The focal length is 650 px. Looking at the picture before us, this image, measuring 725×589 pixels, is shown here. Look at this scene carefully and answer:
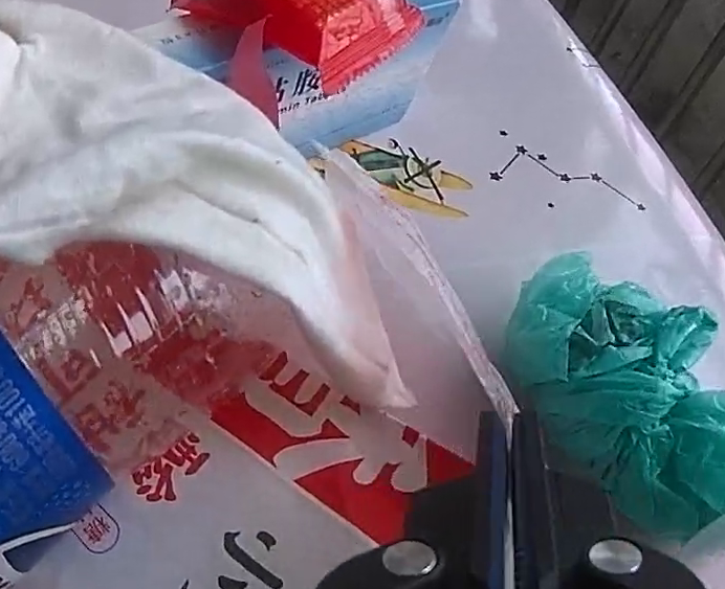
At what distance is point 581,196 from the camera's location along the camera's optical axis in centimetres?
28.3

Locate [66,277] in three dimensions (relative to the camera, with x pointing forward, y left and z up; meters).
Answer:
(0.115, 0.057, 0.003)

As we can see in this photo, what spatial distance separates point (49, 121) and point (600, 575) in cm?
12.8

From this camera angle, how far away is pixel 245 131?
0.133m

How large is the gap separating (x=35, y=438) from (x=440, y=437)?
0.304 ft

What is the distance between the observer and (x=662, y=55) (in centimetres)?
106.5

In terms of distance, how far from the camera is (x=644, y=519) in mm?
162

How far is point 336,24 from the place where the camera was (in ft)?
0.559

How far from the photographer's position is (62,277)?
114 millimetres

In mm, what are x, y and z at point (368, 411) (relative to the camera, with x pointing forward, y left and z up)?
(160, -1, -29)

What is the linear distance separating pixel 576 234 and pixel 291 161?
0.167m

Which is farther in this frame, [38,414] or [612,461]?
[612,461]

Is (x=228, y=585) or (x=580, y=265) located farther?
(x=580, y=265)

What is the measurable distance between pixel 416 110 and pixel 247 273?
0.643 ft

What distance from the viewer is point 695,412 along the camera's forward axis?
162 mm

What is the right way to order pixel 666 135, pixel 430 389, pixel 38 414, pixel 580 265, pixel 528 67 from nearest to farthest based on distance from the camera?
pixel 38 414 → pixel 430 389 → pixel 580 265 → pixel 528 67 → pixel 666 135

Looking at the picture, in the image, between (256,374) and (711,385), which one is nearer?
(256,374)

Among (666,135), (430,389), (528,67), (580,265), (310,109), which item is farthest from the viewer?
(666,135)

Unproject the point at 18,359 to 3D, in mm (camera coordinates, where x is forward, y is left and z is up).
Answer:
(107, 65, -12)

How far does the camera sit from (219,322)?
0.476 ft

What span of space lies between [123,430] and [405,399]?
2.72 inches

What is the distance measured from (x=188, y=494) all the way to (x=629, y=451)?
0.115 meters

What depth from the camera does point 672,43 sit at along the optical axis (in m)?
1.038
